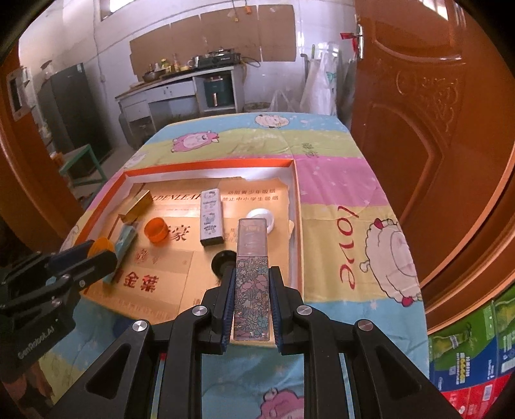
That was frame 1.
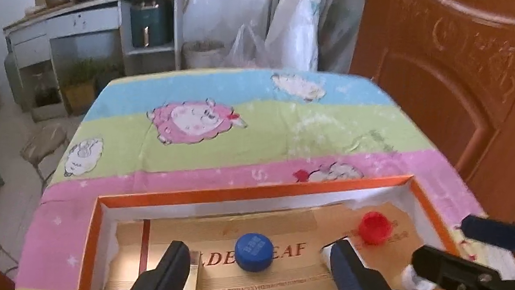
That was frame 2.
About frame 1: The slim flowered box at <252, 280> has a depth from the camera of 11 centimeters.
